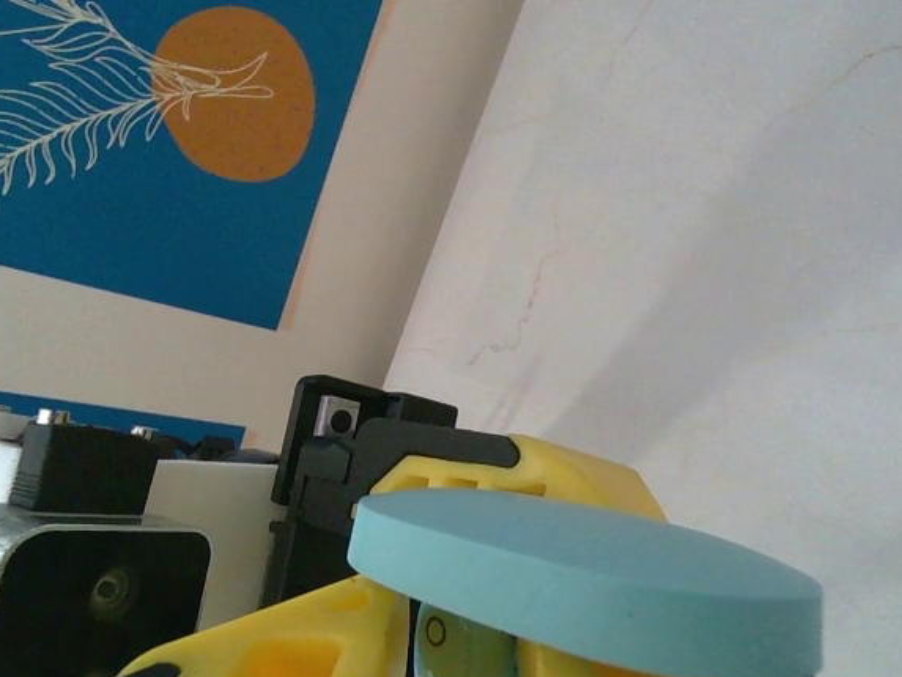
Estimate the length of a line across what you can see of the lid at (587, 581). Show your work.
True span ≈ 5.3 cm
Opposite edges: (354, 523), (820, 639)
Apparent span = √((820 − 354)² + (639 − 523)²) = 480 px
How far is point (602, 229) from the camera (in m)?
0.508
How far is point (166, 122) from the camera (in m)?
0.590
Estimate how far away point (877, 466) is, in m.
0.318
